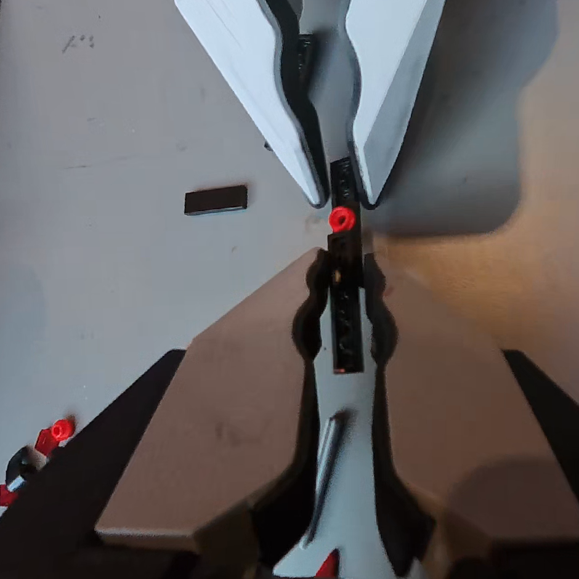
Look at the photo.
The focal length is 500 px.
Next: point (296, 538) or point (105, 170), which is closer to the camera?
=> point (296, 538)
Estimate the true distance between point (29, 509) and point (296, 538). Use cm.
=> 3.7
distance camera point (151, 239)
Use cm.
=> 19.3
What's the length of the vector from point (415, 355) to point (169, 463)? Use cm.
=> 4.7
